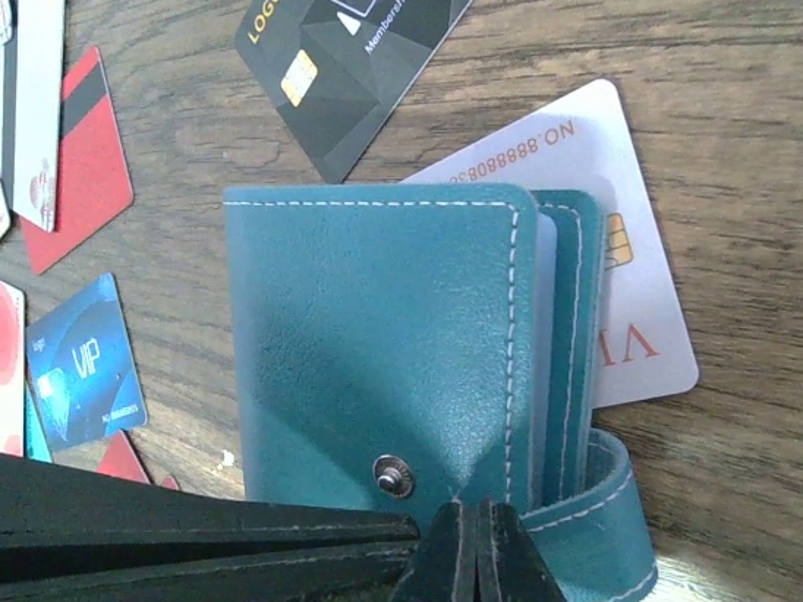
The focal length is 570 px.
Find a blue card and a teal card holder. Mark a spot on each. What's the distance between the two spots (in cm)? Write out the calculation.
Blue card: pixel (79, 359), depth ≈ 21.5 cm
Teal card holder: pixel (415, 322), depth ≈ 9.6 cm
Offset in the image plane ≈ 13.9 cm
Depth offset = 21.5 − 9.6 = 11.9 cm
Straight-line distance = √(offset in the image plane² + depth offset²) = √(13.9² + 11.9²) = 18.3 cm
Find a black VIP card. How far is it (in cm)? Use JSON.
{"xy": [337, 49], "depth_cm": 12.7}
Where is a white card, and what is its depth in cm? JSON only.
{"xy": [572, 144], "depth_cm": 10.0}
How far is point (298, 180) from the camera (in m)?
0.14
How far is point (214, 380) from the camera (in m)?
0.17
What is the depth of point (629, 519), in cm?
9.2
